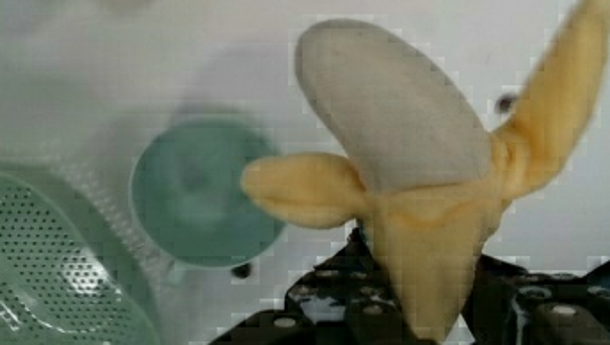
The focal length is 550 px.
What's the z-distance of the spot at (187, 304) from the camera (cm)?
46.9 cm
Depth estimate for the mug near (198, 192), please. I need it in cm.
44.6 cm
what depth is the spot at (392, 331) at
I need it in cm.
10.4 cm
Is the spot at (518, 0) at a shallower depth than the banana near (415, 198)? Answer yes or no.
no
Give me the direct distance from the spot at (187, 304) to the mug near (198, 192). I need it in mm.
100 mm
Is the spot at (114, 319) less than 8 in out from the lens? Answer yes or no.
no
